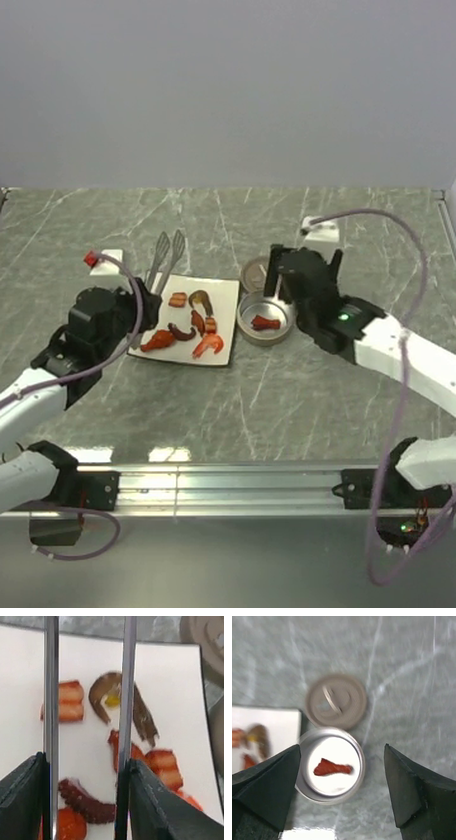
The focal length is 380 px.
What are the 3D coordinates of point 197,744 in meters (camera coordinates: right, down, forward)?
(0.075, 0.014, 0.335)

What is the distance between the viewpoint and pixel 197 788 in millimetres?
321

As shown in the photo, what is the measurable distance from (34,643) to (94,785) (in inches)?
4.96

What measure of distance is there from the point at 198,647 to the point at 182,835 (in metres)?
0.303

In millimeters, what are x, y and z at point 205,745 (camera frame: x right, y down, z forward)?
(82, 15, 336)

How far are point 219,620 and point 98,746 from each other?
0.201 m

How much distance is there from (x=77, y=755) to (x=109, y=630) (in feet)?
0.438

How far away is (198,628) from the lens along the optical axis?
0.385 m

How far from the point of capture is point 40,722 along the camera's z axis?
0.973 feet

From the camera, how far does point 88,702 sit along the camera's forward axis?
0.317m

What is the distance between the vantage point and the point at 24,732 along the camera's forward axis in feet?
0.949

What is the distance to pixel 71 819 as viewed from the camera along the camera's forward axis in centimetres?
25.9

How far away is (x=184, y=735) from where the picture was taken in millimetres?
334

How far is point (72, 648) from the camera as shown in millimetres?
322

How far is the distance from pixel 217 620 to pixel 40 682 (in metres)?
0.208

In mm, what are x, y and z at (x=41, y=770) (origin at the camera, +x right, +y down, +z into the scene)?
(-26, 16, 139)

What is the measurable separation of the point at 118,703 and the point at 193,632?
0.392ft

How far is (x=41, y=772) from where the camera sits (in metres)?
0.139
